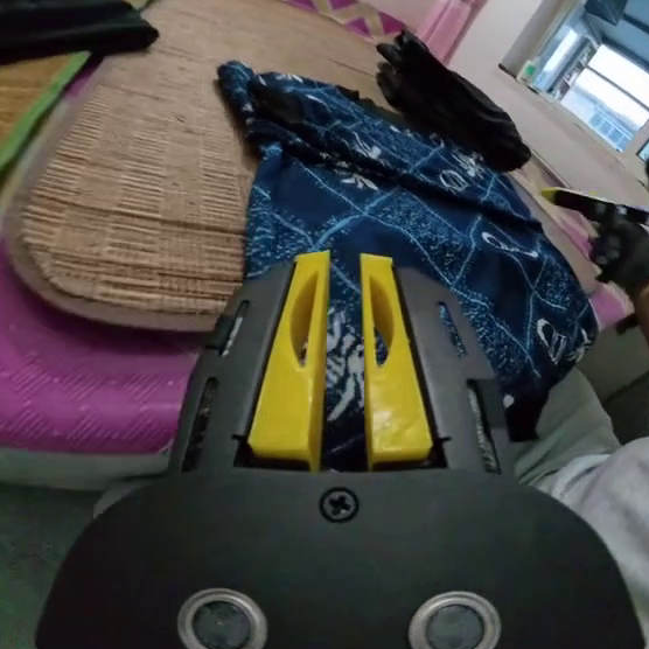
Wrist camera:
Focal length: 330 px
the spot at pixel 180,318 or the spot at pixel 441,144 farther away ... The spot at pixel 441,144
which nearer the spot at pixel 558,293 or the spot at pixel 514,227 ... The spot at pixel 558,293
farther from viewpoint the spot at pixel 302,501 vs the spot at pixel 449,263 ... The spot at pixel 449,263
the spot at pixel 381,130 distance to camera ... 18.3 inches
